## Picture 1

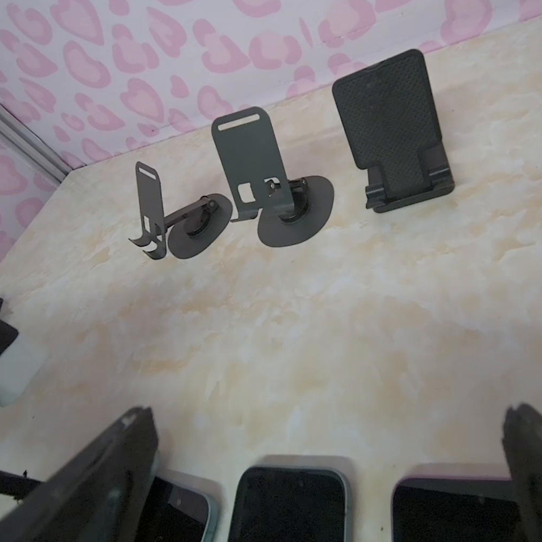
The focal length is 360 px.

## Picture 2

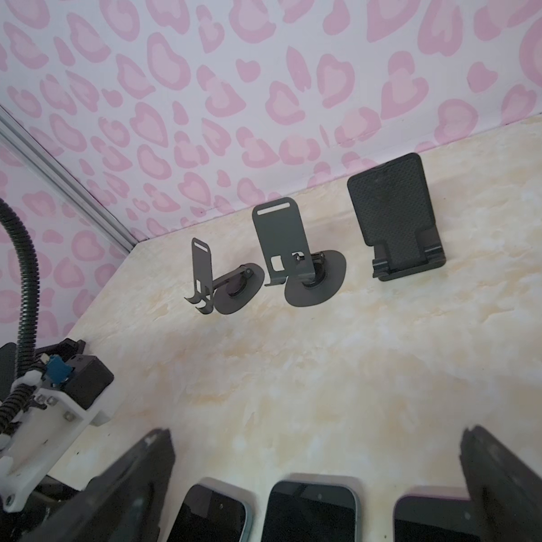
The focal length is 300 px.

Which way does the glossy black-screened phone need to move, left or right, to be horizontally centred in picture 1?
left
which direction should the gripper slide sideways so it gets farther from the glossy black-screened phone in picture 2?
left
